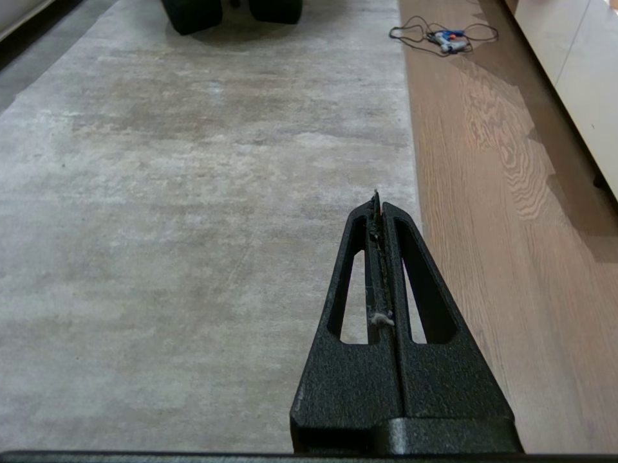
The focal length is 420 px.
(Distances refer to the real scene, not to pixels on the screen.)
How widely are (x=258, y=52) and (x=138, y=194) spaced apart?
0.885 meters

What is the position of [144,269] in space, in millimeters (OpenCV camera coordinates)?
(-394, 91, 1046)

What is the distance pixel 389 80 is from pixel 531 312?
3.401 ft

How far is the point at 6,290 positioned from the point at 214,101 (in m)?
0.862

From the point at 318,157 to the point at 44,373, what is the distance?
86.8cm

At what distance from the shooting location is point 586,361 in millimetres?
811

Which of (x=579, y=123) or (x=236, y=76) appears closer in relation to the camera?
(x=579, y=123)

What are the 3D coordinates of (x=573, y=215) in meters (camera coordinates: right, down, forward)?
(0.719, -0.043, 1.080)

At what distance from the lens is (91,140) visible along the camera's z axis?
140.2 centimetres

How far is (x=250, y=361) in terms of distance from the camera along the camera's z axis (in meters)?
0.872

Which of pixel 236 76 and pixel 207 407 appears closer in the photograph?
pixel 207 407

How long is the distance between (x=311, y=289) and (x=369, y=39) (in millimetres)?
1308

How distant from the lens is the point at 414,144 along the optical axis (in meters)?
1.317

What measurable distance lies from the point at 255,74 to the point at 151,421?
128.5 cm

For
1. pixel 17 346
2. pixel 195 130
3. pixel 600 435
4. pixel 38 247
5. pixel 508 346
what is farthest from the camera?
pixel 195 130

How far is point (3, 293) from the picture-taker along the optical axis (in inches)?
40.39

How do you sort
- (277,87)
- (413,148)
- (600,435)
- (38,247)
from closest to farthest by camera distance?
(600,435) → (38,247) → (413,148) → (277,87)

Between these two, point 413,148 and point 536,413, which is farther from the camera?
point 413,148

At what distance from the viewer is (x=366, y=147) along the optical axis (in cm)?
131.6

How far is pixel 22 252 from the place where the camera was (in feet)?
3.625

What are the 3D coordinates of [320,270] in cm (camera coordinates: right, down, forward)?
(3.2, 9.4, 101.4)

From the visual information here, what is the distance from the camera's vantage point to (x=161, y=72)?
168.0 cm

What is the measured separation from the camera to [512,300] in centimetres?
91.9
